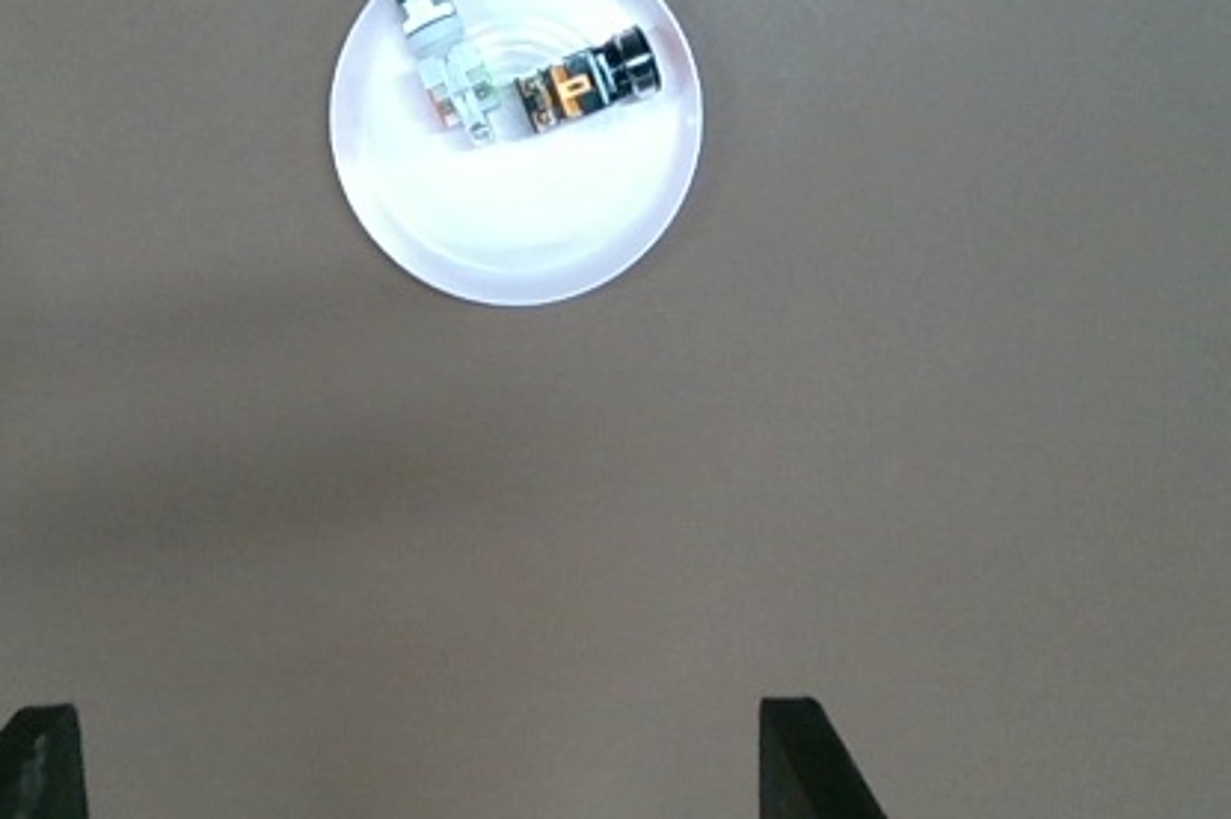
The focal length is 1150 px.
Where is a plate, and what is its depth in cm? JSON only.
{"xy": [532, 218], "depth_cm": 59.1}
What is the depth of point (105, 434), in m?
0.614
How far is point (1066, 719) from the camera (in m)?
0.631
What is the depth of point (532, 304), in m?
0.585
